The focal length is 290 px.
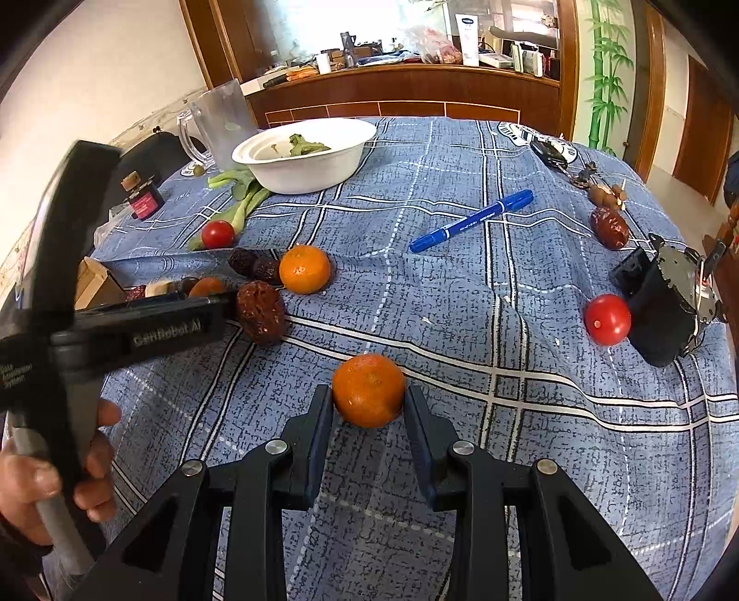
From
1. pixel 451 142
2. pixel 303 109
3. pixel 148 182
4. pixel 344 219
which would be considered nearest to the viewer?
pixel 344 219

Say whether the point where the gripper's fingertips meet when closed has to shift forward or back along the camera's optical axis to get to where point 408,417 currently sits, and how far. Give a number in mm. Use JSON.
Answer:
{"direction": "back", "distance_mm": 28}

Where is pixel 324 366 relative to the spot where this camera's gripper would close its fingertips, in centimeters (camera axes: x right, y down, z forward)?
(-2.3, -1.1, 2.2)

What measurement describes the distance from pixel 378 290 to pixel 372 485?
0.371 ft

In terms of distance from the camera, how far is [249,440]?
131mm

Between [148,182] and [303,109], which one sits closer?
[148,182]

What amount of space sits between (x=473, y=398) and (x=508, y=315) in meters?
0.047

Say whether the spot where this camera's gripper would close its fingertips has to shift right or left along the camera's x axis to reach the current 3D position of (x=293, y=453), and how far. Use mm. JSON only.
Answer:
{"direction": "left", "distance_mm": 22}

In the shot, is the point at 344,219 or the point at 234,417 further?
the point at 344,219

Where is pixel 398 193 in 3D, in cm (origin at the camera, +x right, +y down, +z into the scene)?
(3.1, -11.5, 24.2)

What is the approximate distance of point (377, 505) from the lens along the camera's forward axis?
10.4 cm

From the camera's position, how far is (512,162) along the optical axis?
258 millimetres

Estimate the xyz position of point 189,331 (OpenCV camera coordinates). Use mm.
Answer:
(-79, 6, 111)

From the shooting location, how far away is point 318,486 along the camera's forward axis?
73mm

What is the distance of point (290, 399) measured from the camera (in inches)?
5.61

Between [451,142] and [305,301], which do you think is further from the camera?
[451,142]

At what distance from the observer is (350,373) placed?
114 millimetres

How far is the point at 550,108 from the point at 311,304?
772 mm

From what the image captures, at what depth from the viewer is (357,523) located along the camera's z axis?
0.100 meters

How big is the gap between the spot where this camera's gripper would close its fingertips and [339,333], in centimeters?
4.6

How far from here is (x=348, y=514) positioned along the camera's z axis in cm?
10.3

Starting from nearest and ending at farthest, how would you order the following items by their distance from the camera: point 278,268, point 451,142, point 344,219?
point 278,268
point 344,219
point 451,142

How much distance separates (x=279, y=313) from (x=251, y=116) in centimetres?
34.2

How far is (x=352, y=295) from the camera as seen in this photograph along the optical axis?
178 millimetres

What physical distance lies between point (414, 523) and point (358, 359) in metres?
0.077

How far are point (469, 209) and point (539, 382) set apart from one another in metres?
0.157

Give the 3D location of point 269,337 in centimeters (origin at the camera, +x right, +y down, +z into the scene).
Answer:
(-5.5, 1.1, 15.6)
